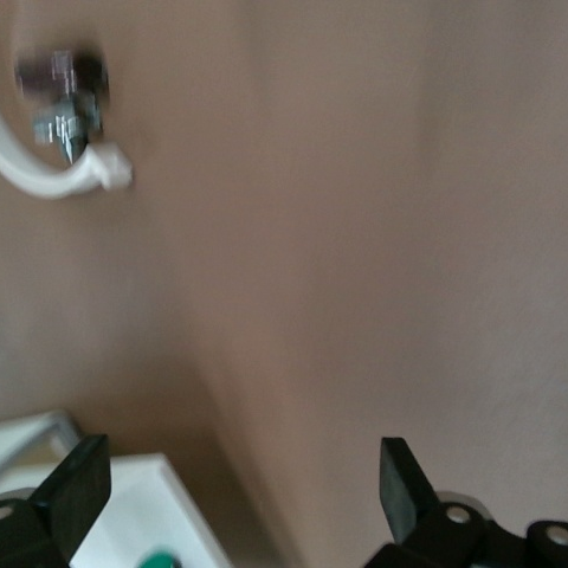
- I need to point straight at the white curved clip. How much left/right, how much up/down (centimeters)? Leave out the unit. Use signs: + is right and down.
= (-11.3, -13.6)
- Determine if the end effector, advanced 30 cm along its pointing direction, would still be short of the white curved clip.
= no
